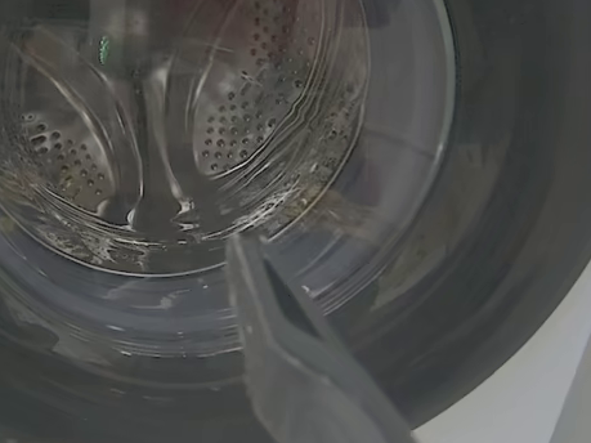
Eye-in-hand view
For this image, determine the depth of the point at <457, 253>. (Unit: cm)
about 42.7 cm
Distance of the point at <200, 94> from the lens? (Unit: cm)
about 40.7 cm
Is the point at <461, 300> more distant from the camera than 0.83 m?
no
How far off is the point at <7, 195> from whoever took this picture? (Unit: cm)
about 37.3 cm
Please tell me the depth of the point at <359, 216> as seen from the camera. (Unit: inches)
about 18.1 in
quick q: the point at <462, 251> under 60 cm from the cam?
yes
